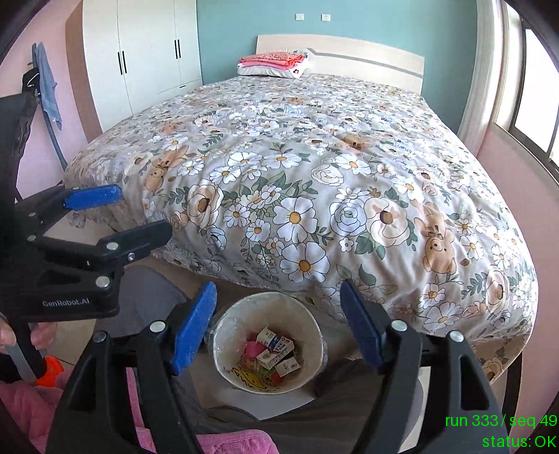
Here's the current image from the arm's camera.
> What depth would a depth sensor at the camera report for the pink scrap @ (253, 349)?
59.1cm
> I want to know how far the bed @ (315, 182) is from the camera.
37.3cm
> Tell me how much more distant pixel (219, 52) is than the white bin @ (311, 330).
153.9cm
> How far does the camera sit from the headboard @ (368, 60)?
152.1cm
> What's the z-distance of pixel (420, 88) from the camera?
145.7cm
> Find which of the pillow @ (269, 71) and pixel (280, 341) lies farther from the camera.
the pillow @ (269, 71)
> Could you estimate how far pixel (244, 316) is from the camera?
52.9cm
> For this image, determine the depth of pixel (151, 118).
83.6cm
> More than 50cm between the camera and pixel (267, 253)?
no
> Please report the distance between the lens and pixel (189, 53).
191.8cm
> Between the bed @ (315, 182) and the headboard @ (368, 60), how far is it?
209.2cm
